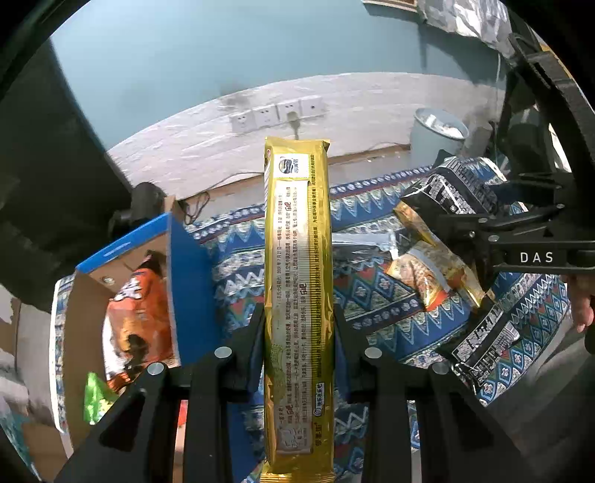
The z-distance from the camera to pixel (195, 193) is 90.5cm.
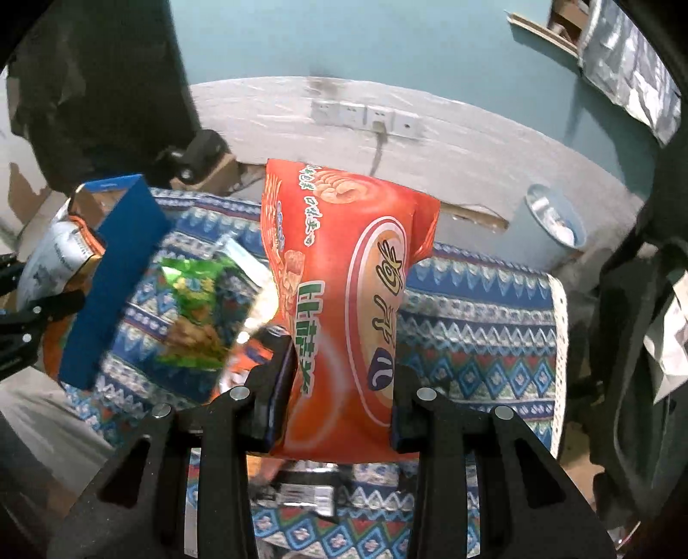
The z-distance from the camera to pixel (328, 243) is 8.6cm.
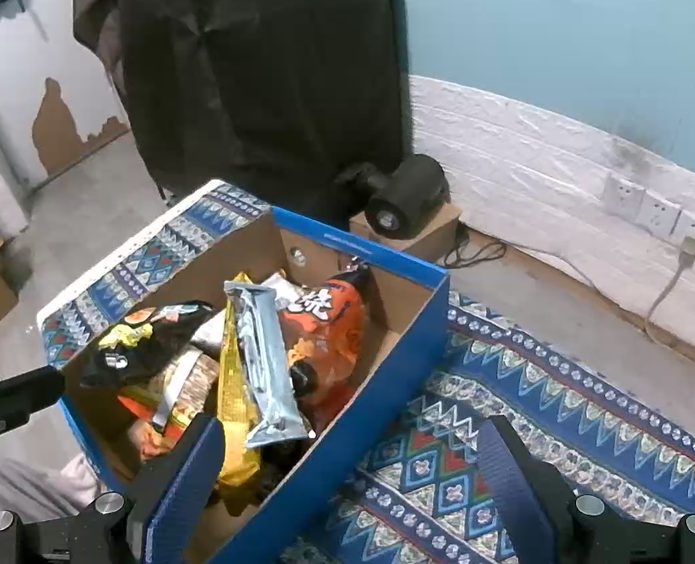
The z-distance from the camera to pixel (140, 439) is 36.0cm.
